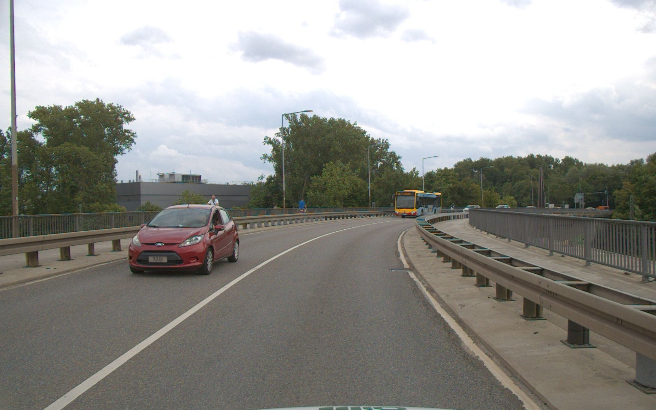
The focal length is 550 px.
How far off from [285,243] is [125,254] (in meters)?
6.85

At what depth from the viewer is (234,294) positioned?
9119mm

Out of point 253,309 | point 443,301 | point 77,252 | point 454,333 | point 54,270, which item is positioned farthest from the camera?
point 77,252

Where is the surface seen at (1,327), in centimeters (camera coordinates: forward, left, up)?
(642, 387, -140)

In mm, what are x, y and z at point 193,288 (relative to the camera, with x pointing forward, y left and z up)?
(9626, 2433, -1440)

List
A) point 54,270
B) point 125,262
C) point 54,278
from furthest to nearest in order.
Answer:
point 125,262 > point 54,270 > point 54,278

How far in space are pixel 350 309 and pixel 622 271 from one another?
19.2 feet

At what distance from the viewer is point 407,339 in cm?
622

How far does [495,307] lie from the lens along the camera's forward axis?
300 inches

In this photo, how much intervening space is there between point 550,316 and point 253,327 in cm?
364

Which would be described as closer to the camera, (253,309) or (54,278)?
(253,309)

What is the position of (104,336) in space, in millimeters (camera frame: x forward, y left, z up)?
(6110, 2531, -1421)

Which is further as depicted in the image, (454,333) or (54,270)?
(54,270)

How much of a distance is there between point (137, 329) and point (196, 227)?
19.8ft

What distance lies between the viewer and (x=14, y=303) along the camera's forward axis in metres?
8.19

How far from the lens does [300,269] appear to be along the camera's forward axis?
12.7 m

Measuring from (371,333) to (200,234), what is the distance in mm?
6580

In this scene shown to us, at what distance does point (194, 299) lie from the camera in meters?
8.41

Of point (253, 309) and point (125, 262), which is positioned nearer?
point (253, 309)

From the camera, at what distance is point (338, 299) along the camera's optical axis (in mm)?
8749

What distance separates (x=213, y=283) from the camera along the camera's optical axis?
10274mm

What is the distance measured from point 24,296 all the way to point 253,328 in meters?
4.44

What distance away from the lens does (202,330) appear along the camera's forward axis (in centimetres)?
646
